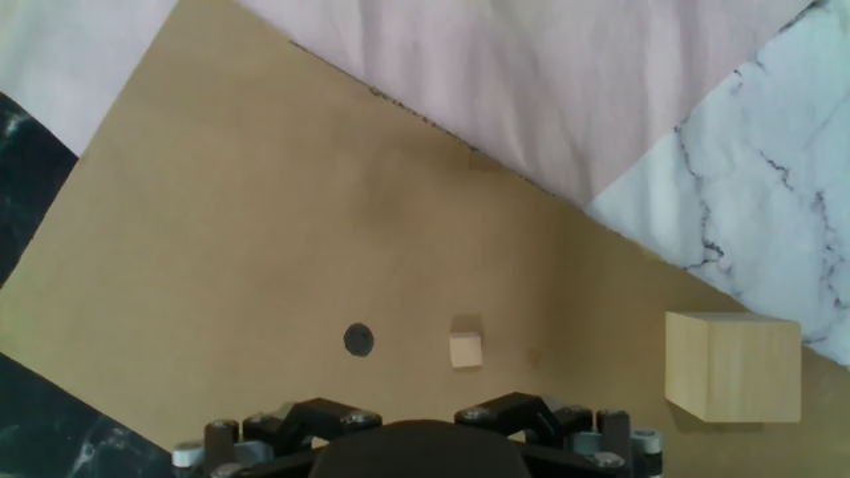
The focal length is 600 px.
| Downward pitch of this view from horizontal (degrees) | 89 |
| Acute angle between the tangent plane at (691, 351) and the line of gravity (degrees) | 2 |
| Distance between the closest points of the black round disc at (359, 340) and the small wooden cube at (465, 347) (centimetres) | 5 |
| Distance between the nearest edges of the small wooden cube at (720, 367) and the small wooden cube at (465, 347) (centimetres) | 13 |
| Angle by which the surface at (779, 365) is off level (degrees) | 1 |
